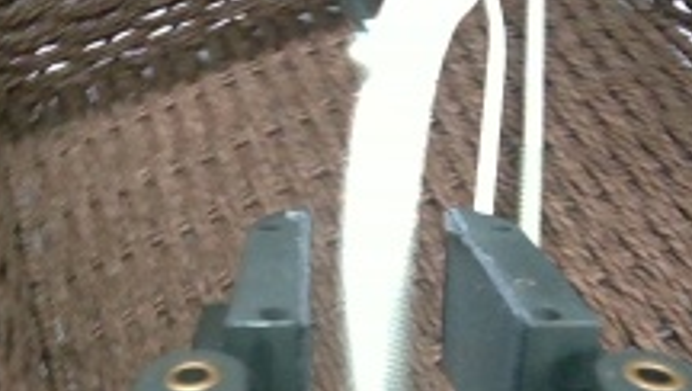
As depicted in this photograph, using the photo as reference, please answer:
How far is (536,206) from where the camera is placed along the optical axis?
23.5 centimetres

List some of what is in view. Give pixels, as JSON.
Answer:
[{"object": "hanger", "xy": [414, 40]}]

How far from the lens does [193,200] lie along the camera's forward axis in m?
0.24

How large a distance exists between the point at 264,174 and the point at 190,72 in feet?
0.20

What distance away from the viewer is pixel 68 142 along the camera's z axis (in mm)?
262

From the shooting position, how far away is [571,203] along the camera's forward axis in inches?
9.27

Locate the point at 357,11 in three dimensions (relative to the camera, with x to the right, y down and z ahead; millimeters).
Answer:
(4, -75, 287)

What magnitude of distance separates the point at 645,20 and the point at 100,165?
8.50 inches

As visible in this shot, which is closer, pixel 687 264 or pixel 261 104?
pixel 687 264

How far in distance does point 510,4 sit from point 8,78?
0.644 ft

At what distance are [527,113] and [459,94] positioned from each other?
0.03 meters

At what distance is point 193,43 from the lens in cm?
28.0

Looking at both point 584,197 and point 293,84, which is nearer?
point 584,197

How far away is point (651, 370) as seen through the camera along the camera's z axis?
0.07 meters

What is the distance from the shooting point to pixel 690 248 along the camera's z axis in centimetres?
22.3

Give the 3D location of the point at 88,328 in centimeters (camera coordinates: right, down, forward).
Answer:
(-8.4, 4.3, 22.1)

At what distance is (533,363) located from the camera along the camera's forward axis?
0.08 metres

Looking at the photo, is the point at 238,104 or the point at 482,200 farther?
the point at 238,104
